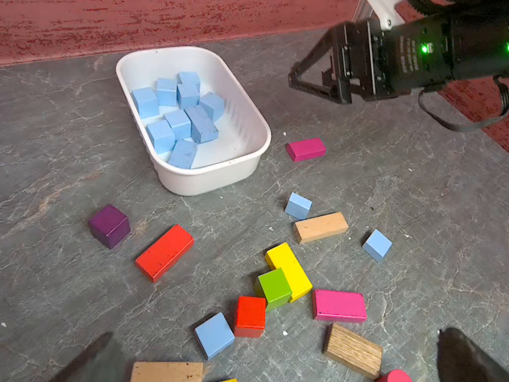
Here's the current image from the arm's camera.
Input: Relative to the gripper, how far over to the left or right is the red cube at (249, 316)?
1. right by 3.0 cm
2. left by 3.0 cm
Output: 2
Input: The loose blue cube at (213, 334): nearer than 60 cm to the end effector's fingertips?
1. Yes
2. No
Output: 1
Input: With 30 cm more along my pointing direction, would I still be short of the red cube at (249, 316)?
1. No
2. Yes
Output: 1
